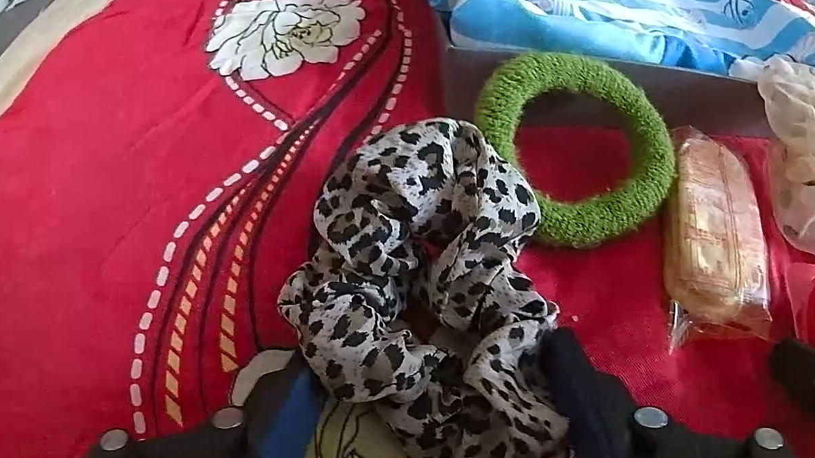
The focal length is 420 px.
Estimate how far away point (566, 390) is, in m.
0.086
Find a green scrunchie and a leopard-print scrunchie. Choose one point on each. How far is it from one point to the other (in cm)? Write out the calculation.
Green scrunchie: at (592, 220), depth ≈ 13.7 cm
Leopard-print scrunchie: at (475, 414), depth ≈ 9.0 cm
Difference in the image plane ≈ 6.3 cm
Depth difference = 13.7 − 9.0 = 4.7 cm
Distance = √(difference in the image plane² + depth difference²) = √(6.3² + 4.7²) = 7.9 cm
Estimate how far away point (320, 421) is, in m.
0.100
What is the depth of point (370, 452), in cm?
10.0
